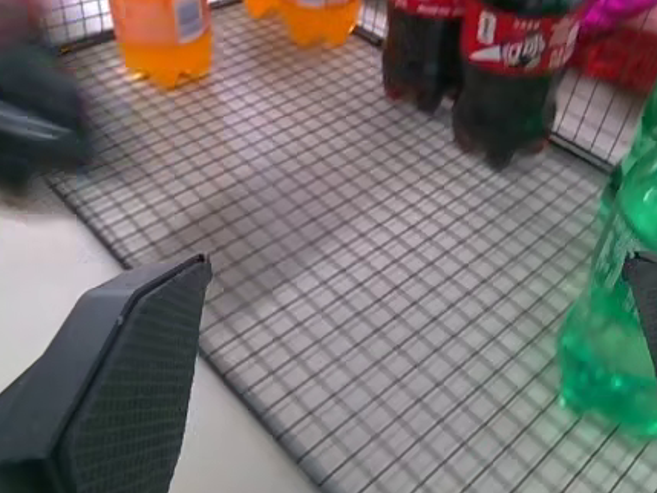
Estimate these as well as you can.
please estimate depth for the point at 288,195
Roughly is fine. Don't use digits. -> Three hundred forty millimetres.
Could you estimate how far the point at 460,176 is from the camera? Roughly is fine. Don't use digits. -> Three hundred fifty-two millimetres.
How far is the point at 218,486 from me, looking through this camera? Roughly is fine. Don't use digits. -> Two hundred twenty-three millimetres.
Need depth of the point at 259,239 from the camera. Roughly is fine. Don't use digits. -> Three hundred fourteen millimetres.
